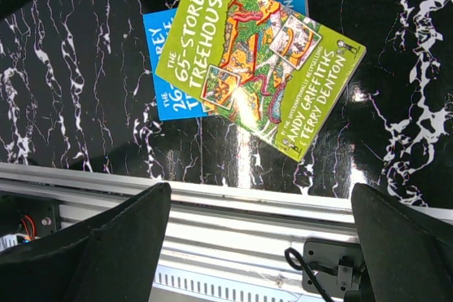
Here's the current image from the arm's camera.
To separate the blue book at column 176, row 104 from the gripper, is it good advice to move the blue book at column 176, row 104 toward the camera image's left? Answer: yes
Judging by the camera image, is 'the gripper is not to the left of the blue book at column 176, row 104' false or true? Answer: true
